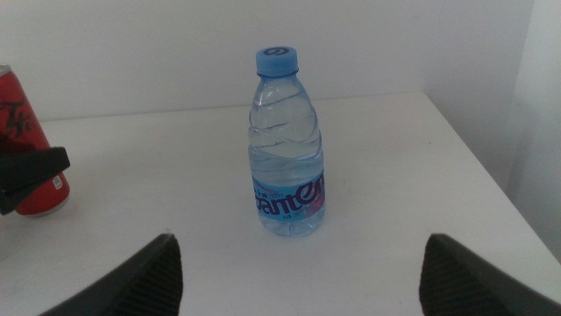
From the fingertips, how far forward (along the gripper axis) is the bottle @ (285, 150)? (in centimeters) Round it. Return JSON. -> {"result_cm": 20}
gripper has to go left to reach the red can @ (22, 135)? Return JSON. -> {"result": true}
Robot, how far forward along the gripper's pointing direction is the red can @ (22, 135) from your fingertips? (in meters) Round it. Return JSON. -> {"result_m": 0.27}
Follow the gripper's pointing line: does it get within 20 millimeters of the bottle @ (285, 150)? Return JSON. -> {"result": false}
